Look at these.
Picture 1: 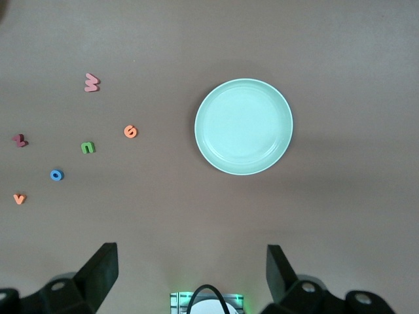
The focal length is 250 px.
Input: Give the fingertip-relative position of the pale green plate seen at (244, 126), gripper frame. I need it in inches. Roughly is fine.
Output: 3 in right; 3 in up; 15 in forward.
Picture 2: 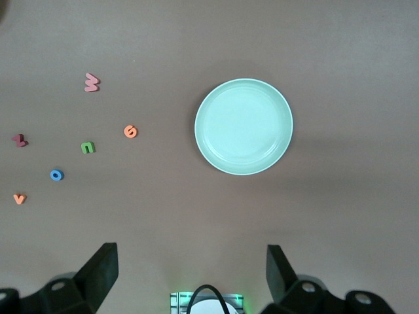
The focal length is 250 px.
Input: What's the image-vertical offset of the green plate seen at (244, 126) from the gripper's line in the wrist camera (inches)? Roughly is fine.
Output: 3 in up.
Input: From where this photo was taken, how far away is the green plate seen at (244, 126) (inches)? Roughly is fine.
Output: 21 in.
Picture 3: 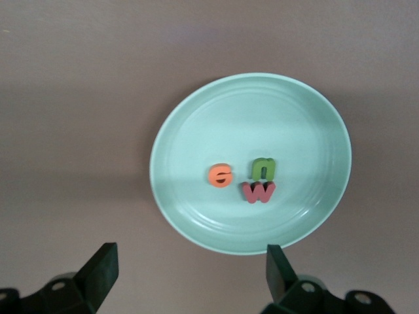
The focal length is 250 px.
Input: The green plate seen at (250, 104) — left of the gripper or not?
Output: Nope.
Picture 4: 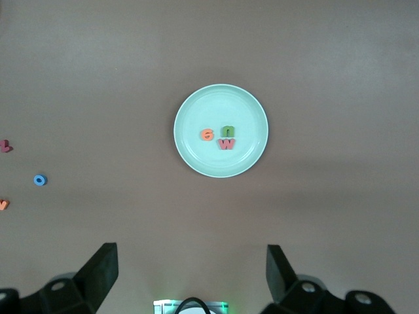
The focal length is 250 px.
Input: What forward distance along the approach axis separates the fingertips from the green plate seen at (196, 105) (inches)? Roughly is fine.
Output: 15 in.
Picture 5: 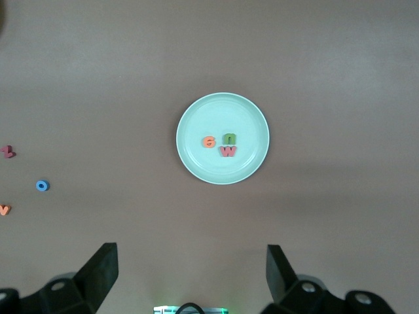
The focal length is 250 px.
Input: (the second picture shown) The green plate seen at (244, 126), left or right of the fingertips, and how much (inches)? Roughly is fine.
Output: 3 in right.
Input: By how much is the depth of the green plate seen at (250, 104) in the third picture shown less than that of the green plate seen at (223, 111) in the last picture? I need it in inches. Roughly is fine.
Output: 12 in.
